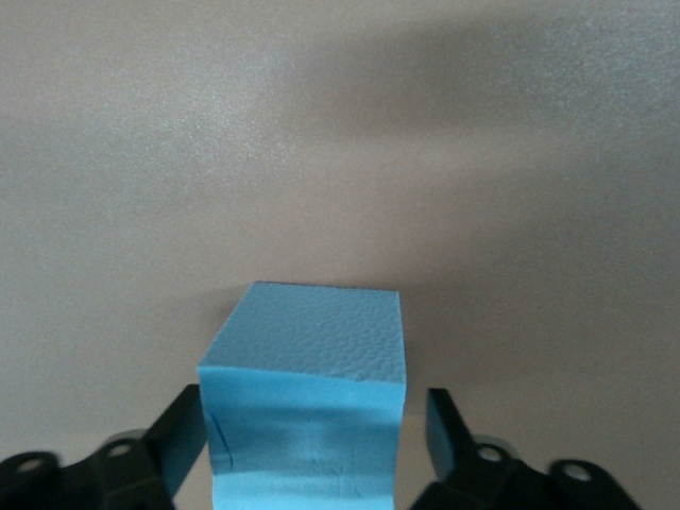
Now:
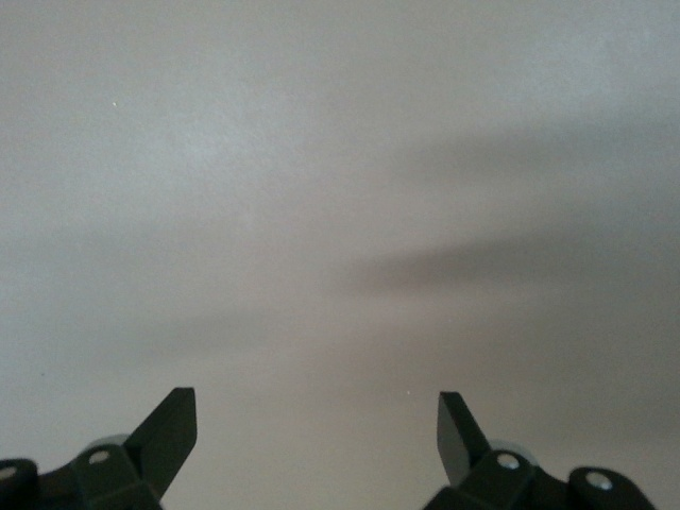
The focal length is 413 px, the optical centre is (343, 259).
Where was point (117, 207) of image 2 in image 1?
out of view
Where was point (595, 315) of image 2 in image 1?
out of view
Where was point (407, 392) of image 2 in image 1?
out of view
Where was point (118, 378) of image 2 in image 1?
out of view
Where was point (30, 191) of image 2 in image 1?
out of view
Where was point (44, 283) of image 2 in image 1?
out of view
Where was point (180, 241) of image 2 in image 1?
hidden
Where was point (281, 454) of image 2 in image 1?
out of view
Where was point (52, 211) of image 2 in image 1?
out of view
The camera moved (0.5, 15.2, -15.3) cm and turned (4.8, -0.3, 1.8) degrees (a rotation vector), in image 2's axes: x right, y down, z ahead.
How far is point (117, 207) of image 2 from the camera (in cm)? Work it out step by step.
In image 1: out of view, so can't triangulate
Depth by eye ≈ 34.8 cm
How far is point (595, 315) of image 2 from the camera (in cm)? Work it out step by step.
In image 1: out of view, so can't triangulate
Depth by eye ≈ 34.2 cm
